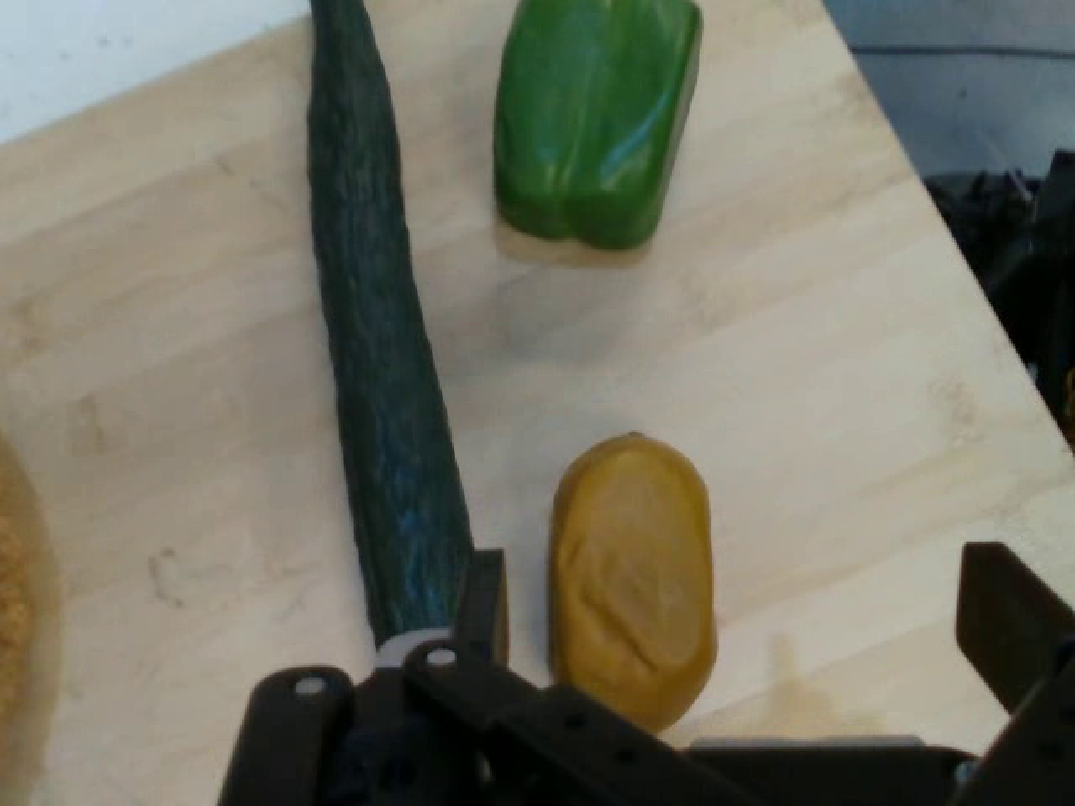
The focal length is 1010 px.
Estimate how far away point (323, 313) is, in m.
0.391
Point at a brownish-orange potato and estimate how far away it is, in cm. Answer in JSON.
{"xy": [632, 630], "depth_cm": 29.7}
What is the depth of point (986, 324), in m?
0.370
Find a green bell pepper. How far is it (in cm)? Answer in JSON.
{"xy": [598, 74], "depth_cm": 32.8}
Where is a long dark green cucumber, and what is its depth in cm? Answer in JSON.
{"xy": [405, 491], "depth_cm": 33.0}
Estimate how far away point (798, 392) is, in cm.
36.8
